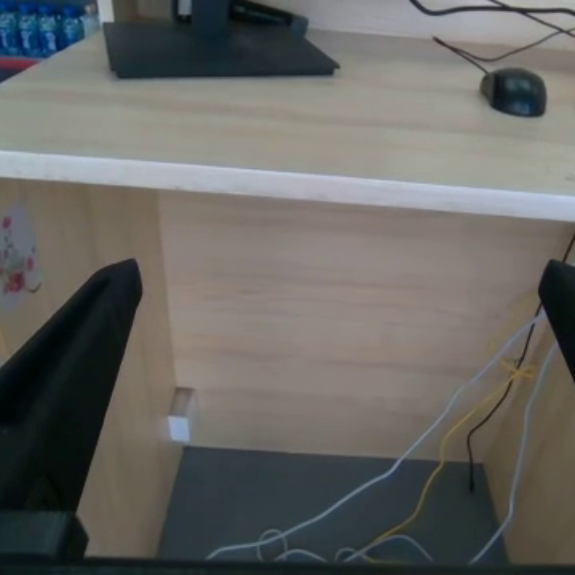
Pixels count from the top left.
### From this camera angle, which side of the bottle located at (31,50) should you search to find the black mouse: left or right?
Right

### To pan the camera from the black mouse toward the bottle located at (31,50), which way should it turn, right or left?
Left

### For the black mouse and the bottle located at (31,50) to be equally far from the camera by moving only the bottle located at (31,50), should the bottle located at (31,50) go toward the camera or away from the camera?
Toward the camera

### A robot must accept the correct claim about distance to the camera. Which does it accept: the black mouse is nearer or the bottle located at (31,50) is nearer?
The black mouse is nearer

